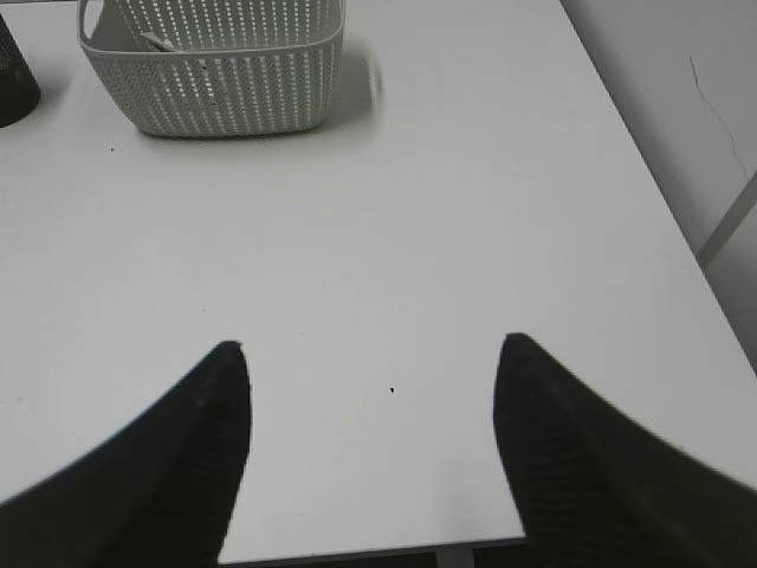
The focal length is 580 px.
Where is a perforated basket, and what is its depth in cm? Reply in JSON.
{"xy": [213, 71], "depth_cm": 43.8}
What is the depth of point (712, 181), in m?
0.456
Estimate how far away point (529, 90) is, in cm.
54.1
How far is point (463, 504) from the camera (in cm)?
31.9
